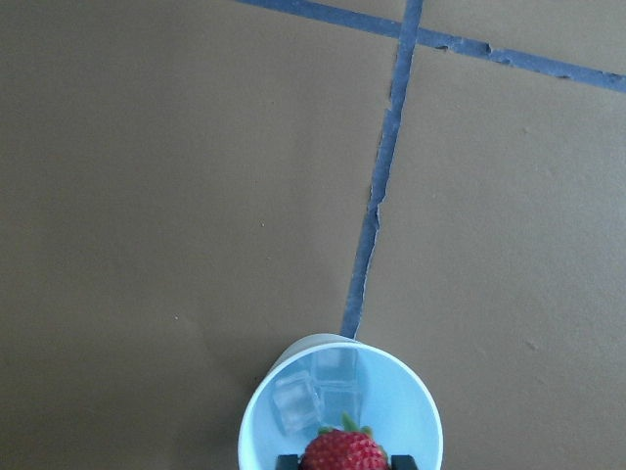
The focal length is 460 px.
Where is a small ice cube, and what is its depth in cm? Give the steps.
Pixel: (296, 400)
Opposite edges: (288, 376), (306, 427)
Size in the image = √((306 − 288)² + (427 − 376)²) = 54 px
Real size ≈ 2.8 cm
Depth = focal length × real size ÷ size in the image = 460 × 2.8 ÷ 54 = 23.9 cm
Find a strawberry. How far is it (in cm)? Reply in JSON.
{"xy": [348, 449], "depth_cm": 14.7}
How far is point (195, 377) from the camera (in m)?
0.25
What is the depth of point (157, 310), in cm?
24.8
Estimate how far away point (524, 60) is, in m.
0.27
